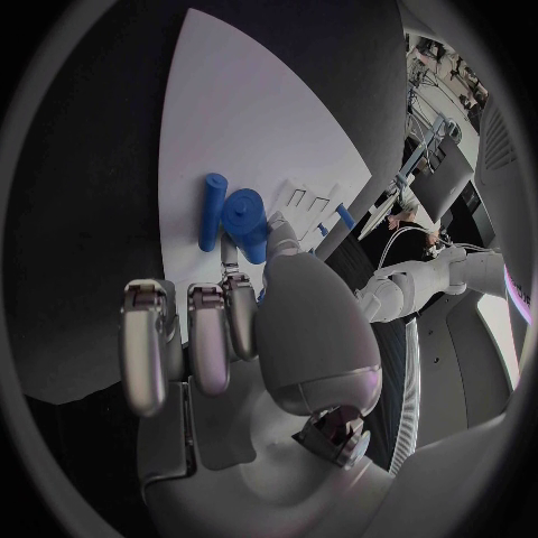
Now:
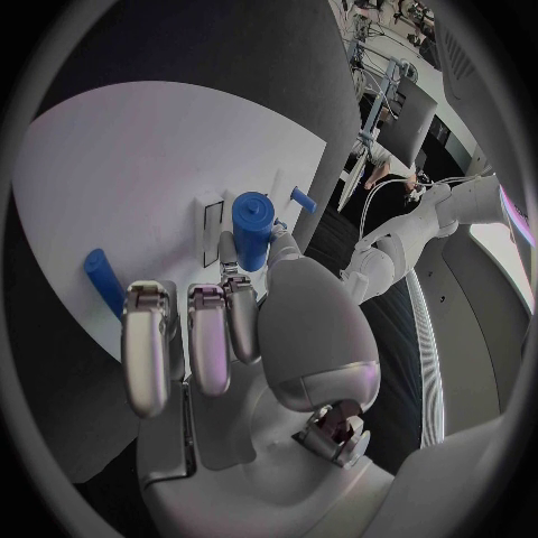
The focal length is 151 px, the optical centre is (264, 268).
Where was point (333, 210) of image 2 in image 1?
[353, 237]
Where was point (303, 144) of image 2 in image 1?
[357, 171]
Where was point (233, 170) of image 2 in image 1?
[314, 172]
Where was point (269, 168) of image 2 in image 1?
[332, 181]
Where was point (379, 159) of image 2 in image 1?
[407, 205]
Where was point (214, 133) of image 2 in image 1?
[316, 140]
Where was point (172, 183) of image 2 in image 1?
[281, 159]
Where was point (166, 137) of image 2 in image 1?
[293, 125]
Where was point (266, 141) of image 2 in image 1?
[338, 160]
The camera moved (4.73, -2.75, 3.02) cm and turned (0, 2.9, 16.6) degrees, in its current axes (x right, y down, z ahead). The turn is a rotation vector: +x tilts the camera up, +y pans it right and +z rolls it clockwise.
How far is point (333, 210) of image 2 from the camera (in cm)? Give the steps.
Same point in image 1: (353, 237)
Lens distortion: too large to triangulate
Depth ≈ 213.5 cm
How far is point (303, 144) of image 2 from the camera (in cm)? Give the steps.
Same point in image 1: (357, 171)
Lens distortion: too large to triangulate
Depth ≈ 18.3 cm
